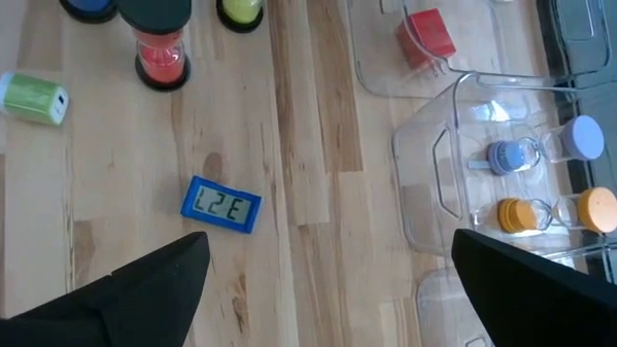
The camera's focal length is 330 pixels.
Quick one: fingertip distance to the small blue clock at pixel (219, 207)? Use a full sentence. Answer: The gap between the jaw tips and the small blue clock at pixel (219, 207) is about 0.201 m.
